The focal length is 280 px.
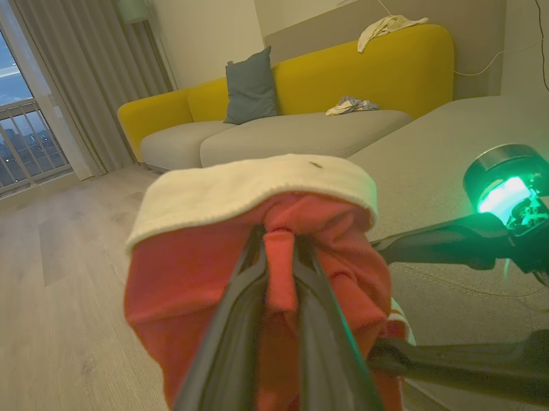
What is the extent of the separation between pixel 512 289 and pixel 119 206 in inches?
87.20

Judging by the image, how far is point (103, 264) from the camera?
1.328 meters

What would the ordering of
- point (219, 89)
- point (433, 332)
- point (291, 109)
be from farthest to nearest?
point (219, 89), point (291, 109), point (433, 332)

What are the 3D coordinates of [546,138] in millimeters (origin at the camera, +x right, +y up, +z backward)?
(588, 143, -554)

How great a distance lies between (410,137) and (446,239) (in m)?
0.710

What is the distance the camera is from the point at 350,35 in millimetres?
1562

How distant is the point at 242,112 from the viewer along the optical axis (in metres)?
1.906

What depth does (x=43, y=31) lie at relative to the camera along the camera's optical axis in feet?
8.970

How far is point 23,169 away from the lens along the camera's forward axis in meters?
2.953

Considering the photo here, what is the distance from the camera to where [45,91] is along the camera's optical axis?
2936 millimetres

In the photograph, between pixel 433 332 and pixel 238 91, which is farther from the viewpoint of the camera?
pixel 238 91

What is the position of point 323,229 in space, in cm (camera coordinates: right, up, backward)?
(1.8, -0.9, -10.1)

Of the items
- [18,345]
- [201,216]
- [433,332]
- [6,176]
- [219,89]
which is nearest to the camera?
[201,216]

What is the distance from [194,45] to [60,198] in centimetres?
202.5

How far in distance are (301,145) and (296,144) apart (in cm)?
3.2

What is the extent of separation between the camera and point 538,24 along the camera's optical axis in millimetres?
1081

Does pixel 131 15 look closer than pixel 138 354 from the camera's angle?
No

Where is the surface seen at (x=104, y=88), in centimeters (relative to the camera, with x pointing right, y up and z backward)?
(-193.4, 133.7, -316.6)

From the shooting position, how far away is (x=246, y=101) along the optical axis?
1874 mm

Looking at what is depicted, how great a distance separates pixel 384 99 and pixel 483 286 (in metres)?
1.200

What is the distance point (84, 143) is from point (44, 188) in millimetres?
624

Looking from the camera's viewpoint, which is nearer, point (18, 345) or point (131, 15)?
point (18, 345)

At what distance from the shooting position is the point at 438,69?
1.168 meters
